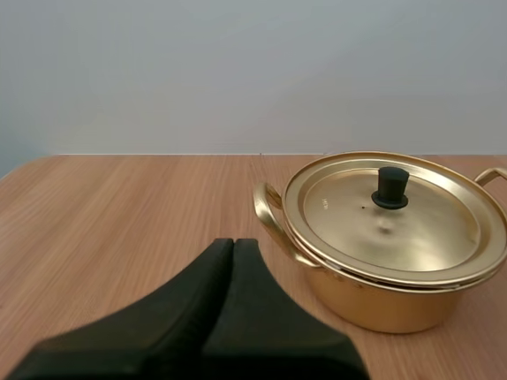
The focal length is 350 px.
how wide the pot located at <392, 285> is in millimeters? about 156 mm
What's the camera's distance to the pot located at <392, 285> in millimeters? about 204 mm
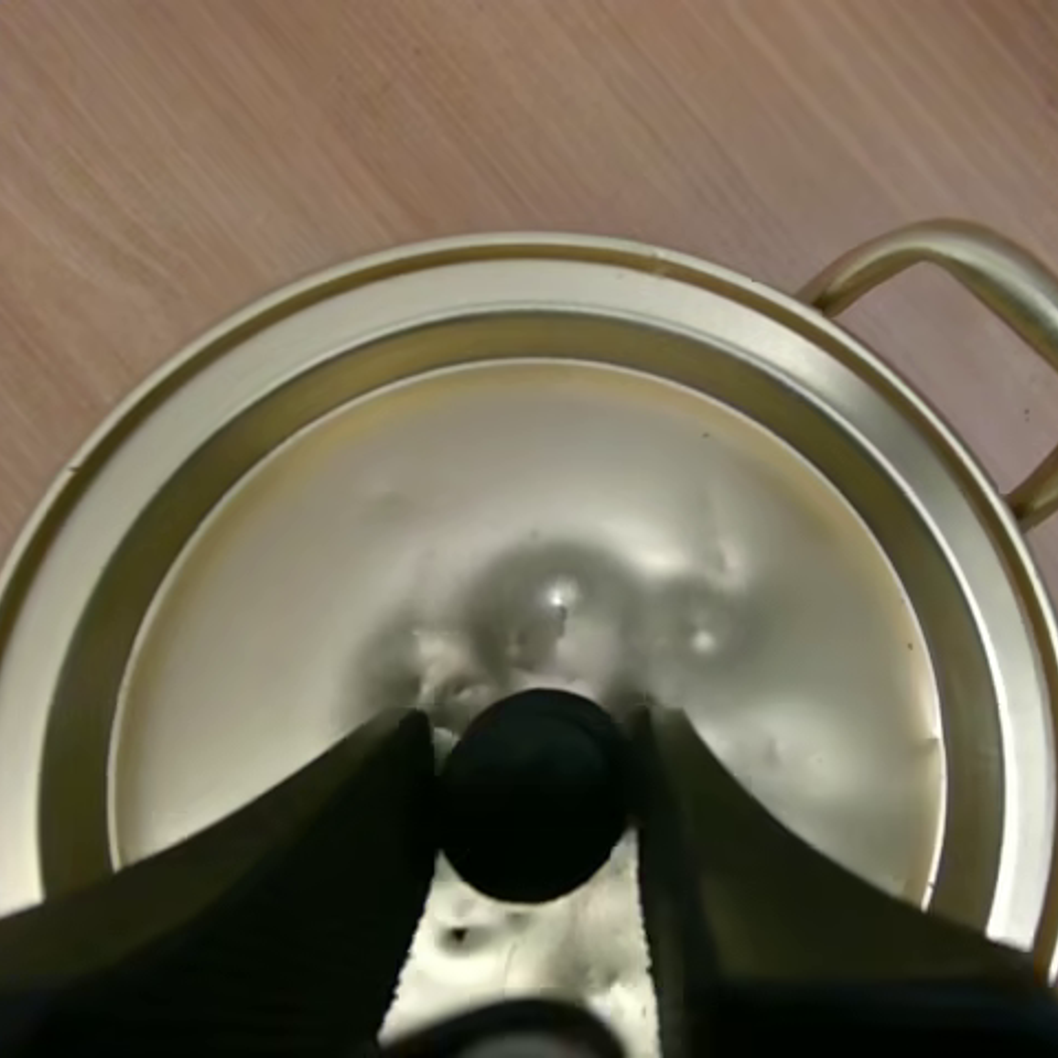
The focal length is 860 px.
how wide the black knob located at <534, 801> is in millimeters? about 25 mm
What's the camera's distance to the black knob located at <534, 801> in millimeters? about 112 mm
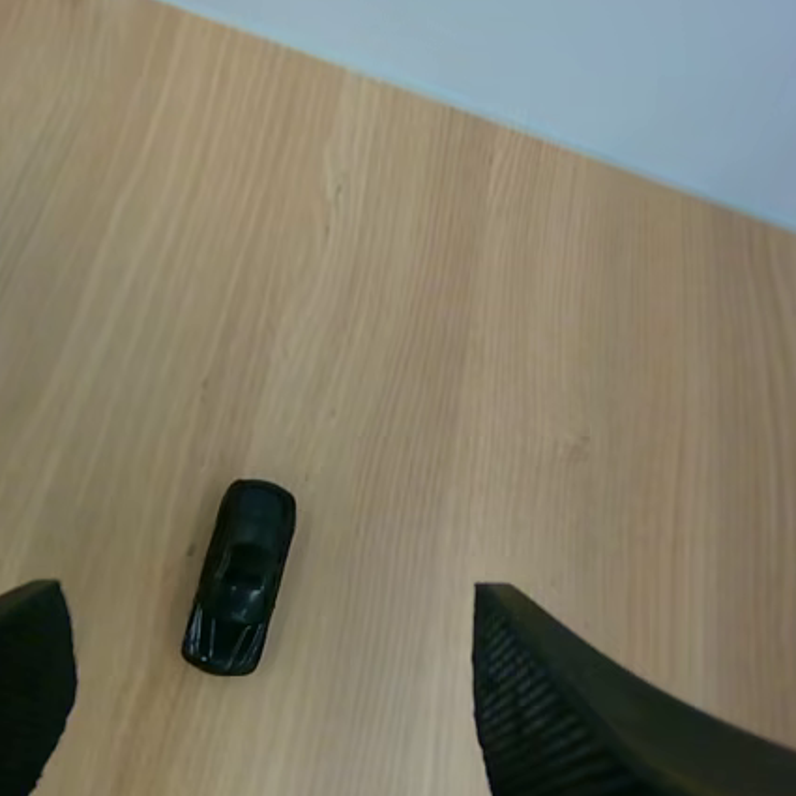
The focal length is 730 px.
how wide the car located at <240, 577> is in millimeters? about 27 mm
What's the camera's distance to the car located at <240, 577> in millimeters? about 248 mm
